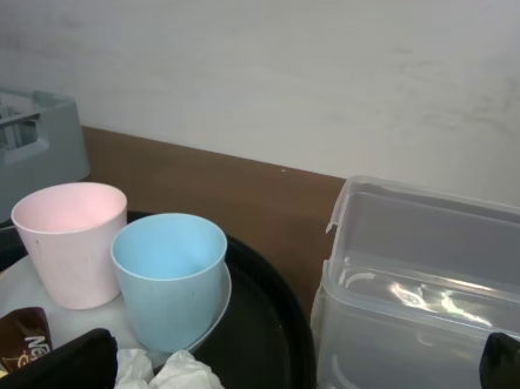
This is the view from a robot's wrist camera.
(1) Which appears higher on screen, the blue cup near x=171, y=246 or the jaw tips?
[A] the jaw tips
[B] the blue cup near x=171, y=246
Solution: B
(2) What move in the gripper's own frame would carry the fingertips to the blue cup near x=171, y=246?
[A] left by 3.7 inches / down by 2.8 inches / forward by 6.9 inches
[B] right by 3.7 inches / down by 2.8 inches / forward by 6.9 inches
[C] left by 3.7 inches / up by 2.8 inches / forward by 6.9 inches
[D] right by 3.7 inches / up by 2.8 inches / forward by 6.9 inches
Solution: A
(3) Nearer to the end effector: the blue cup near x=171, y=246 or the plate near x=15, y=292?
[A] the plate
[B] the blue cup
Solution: B
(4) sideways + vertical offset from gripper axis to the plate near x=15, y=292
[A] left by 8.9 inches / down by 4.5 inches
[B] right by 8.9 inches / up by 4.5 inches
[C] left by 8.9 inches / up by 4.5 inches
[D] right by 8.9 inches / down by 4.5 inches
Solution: A
